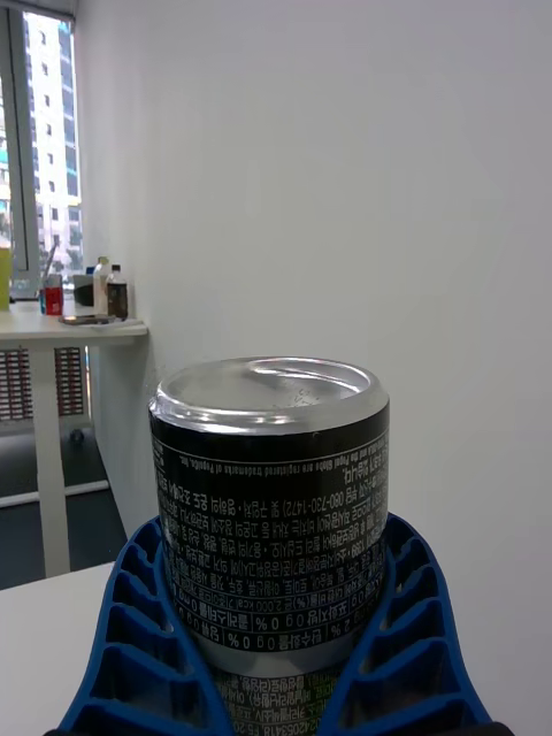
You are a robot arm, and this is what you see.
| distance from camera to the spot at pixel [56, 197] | 9ft |
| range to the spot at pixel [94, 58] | 7ft |
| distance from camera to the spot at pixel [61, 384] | 11ft |
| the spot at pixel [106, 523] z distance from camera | 8ft |
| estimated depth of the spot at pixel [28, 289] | 10ft |
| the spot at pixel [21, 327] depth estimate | 4ft |
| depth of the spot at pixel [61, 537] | 5ft |
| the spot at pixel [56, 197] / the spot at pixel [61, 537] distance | 7ft |
